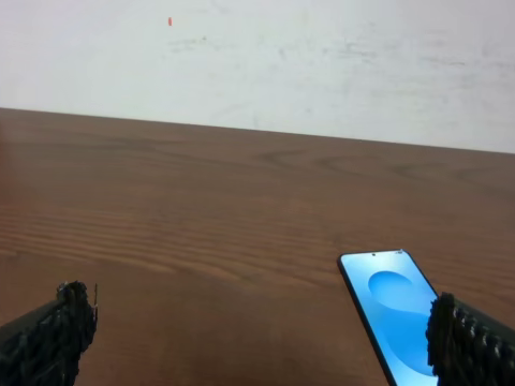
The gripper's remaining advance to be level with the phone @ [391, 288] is 17 cm.
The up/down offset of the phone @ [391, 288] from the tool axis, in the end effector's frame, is 14 cm down.
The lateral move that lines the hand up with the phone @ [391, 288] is 12 cm to the right.
